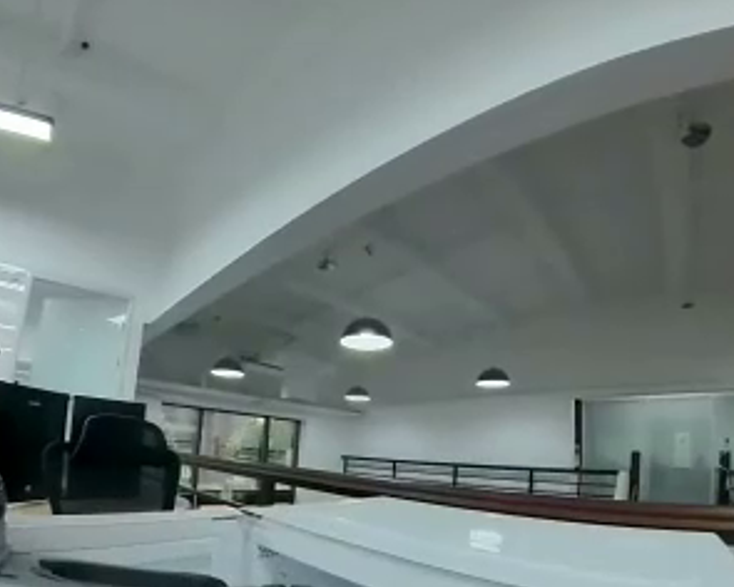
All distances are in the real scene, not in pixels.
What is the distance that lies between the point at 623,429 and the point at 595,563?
6.285 meters

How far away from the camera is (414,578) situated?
210 mm

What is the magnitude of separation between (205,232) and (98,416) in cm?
198.9

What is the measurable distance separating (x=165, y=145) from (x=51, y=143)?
104.6 centimetres

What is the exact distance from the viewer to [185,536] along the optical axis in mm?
263

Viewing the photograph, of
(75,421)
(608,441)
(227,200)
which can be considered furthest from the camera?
(608,441)

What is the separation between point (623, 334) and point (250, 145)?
17.144 feet

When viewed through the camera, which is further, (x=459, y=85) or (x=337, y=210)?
(x=337, y=210)

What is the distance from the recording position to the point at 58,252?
270.7 centimetres

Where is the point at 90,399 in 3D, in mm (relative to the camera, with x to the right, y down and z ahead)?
(-1211, 403, 1334)

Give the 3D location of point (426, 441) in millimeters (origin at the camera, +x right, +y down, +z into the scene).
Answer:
(1088, 2458, 6122)

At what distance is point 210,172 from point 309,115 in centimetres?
128.0

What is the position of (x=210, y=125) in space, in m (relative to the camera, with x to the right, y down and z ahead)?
(-1.256, -1.493, 3.087)

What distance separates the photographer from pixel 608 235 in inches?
152.94

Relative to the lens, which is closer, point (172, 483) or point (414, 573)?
point (414, 573)

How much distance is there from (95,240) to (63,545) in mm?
3610

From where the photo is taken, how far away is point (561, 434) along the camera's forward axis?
5326 mm

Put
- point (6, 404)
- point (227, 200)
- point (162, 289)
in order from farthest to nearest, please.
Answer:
point (162, 289), point (227, 200), point (6, 404)

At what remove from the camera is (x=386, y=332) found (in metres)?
3.632

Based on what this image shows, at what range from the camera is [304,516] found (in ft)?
1.067

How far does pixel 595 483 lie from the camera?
15.916 feet

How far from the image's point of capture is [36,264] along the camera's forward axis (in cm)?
254.2
